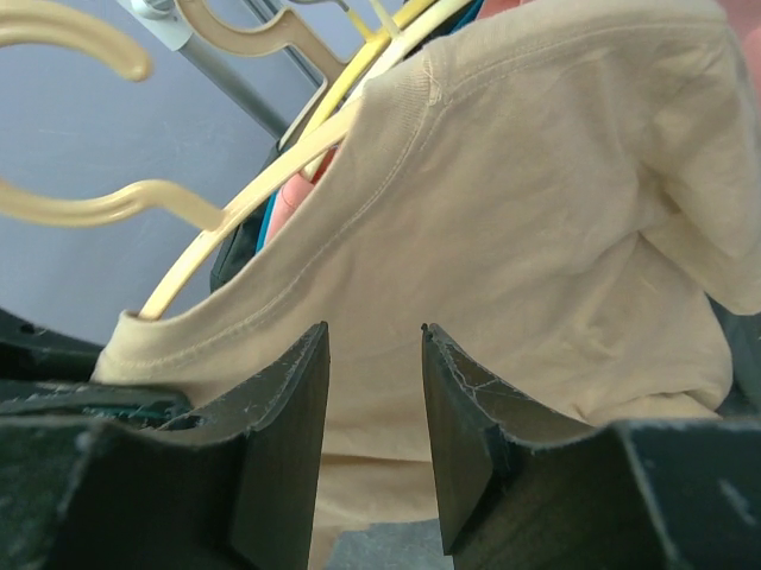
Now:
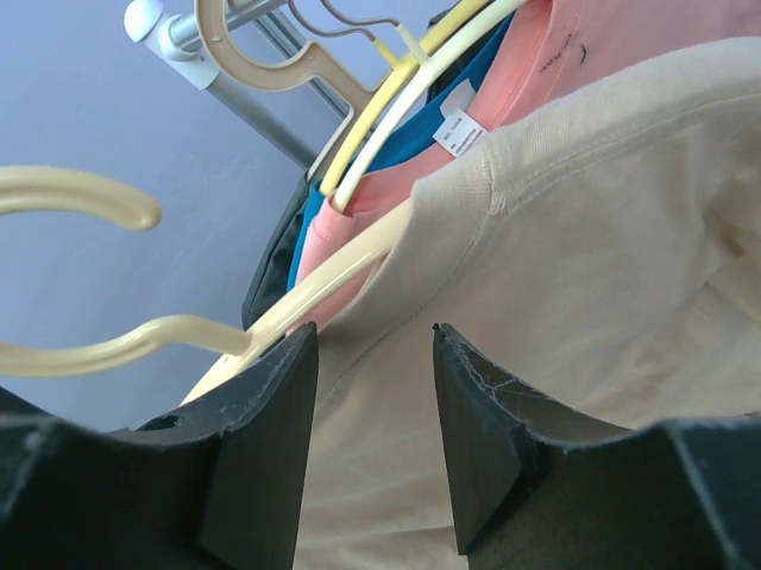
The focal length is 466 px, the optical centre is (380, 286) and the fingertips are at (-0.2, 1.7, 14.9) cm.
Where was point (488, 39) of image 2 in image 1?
[460, 19]
